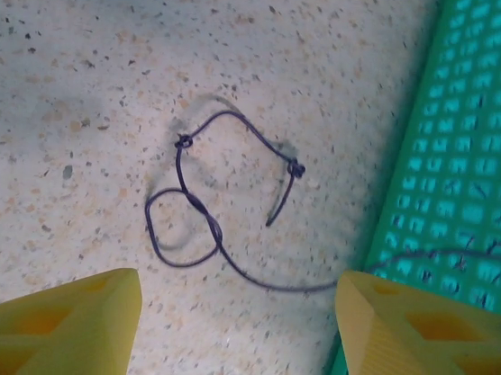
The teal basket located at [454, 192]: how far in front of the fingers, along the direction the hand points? 2.7 inches.
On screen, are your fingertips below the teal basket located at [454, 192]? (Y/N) Y.
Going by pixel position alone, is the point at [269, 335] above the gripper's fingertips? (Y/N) N.
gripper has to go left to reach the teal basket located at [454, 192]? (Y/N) N.
